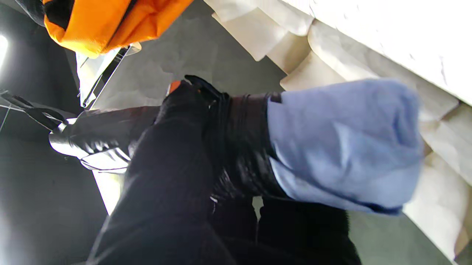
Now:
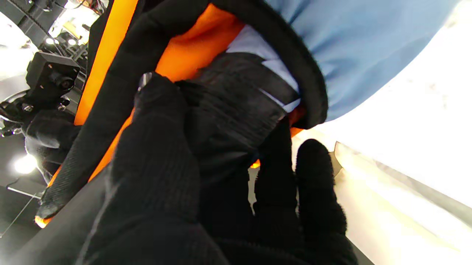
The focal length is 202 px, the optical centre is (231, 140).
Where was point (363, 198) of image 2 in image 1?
[324, 77]
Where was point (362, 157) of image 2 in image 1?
[331, 39]
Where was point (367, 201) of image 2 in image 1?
[327, 78]
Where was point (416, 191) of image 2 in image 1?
[367, 66]
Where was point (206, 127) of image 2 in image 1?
moved
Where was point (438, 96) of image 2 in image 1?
out of view
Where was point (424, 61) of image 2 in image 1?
out of view
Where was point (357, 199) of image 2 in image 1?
[319, 78]
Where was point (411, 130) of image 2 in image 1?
out of view
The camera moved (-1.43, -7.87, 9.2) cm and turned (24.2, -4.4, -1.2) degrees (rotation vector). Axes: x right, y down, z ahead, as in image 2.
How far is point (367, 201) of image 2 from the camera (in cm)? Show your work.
Same point in image 1: (327, 78)
Lens distortion: small
Corrected for the turn = (327, 78) rotated by (-24.2, 4.4, 1.2) degrees = (343, 167)
Disparity in y = 167 - 201 = -34 px
Pixels from centre = 167 - 140 = 27 px
Depth = (focal length * move down - pixels from centre * move ahead) / disparity = (202 * (-7.87) - 27 * 9.2) / (-34) = (-1589.74 - 248.4) / (-34) = -1838.14 / (-34) = 54.1 cm
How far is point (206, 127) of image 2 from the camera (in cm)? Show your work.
Same point in image 1: it moved, so can't triangulate
Depth by eye ≈ 8.6 cm
